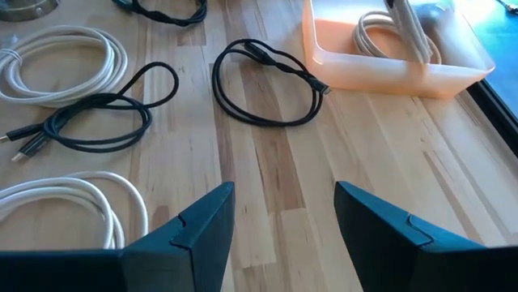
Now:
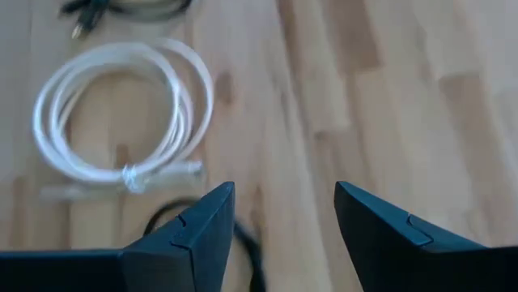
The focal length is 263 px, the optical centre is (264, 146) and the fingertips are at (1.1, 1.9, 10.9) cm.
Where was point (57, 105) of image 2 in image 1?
out of view
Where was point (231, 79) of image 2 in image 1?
[169, 212]
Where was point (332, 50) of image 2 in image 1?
[262, 189]
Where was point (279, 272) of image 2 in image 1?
out of view
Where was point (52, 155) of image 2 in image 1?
out of view
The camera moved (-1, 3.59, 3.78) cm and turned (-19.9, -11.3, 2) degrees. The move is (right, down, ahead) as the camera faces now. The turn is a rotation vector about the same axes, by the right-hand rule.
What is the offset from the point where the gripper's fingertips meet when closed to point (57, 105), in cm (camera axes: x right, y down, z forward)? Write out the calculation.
Match in image 1: out of view, so can't triangulate
Depth: about 23.8 cm
Right of the camera: about -19.0 cm
Down from the camera: about -3.8 cm
Offset = (right, down, depth) - fingertips = (-19.0, -3.8, 23.8) - (1.1, 1.9, 10.9) = (-20.1, -5.7, 12.9) cm
Between the fingers? no
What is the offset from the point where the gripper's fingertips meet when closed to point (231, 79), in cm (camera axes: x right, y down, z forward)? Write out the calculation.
Match in image 1: (169, 212)
Lens distortion: small
Corrected for the turn = (169, 212) rotated by (19.9, 11.3, -2) degrees = (227, 120)
Shift in y = 120 - 79 = 41 px
Pixels from centre = 120 - 146 = -26 px
Depth = (focal length * move down - pixels from centre * move ahead) / shift = (263 * 3.59 - (-26) * 3.78) / 41 = (944.17 - (-98.28)) / 41 = 1042.45 / 41 = 25.4 cm
Right of the camera = (x - centre x) * depth / focal length = (231 - 264) * 25.4 / 263 = -3.2 cm
Down from the camera = (y - centre y) * depth / focal length = (79 - 146) * 25.4 / 263 = -6.5 cm
Offset = (right, down, depth) - fingertips = (-3.2, -6.5, 25.4) - (1.1, 1.9, 10.9) = (-4.3, -8.4, 14.5) cm
Between the fingers? no
